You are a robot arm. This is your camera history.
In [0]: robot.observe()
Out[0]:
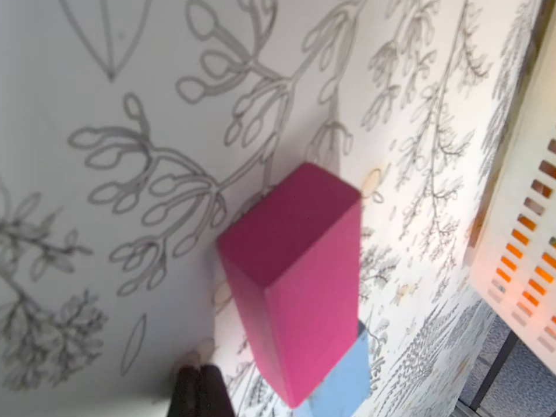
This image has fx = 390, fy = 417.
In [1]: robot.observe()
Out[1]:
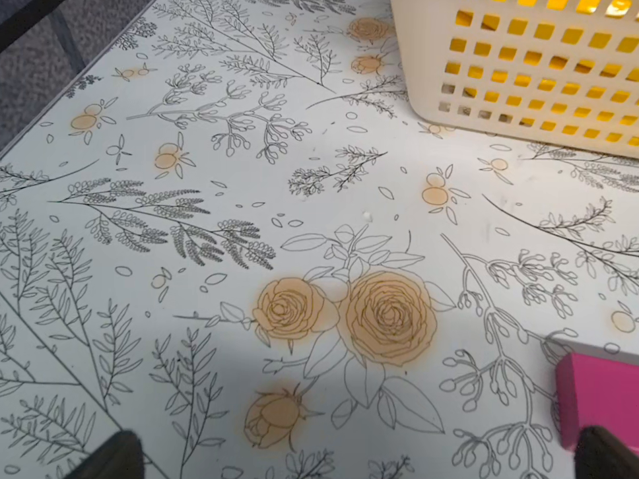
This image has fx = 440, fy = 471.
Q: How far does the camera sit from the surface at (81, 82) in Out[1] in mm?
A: 270 mm or so.
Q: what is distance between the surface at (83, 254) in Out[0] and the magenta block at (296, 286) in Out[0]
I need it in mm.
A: Just about 41 mm.
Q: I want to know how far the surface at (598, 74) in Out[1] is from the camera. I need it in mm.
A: Estimated at 171 mm.
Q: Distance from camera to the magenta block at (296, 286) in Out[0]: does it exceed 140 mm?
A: no
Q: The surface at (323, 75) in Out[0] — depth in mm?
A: Roughly 80 mm from the viewpoint.
